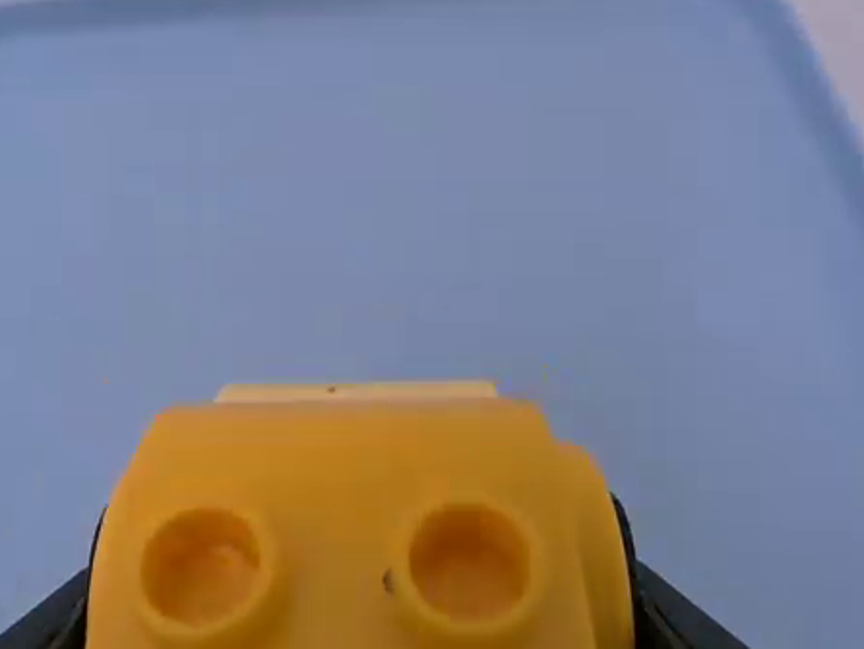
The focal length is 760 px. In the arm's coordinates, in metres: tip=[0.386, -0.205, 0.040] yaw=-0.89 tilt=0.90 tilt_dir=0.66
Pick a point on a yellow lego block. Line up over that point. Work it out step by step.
Yellow lego block: at (338, 489)
Where the gripper would land: (364, 609)
Gap right in the picture ≈ -0.003 m
Gap up in the picture ≈ 0.009 m
Picture right, in the arm's axes = (cos(yaw), sin(yaw)) = (cos(-0.89), sin(-0.89)) = (0.629, -0.777)
Picture up, in the arm's axes = (-sin(yaw), cos(yaw)) = (0.777, 0.629)
Move = gap right * picture right + gap up * picture up = -0.003 * (0.629, -0.777) + 0.009 * (0.777, 0.629) = (0.005, 0.008) m
New position = tip + move = (0.386, -0.205) + (0.005, 0.008) = (0.391, -0.197) m
Length of the move = sqrt(0.005^2 + 0.008^2) = 0.009 m
Lined up to begin with (within 0.02 m)? 0.009 < 0.02, so yes
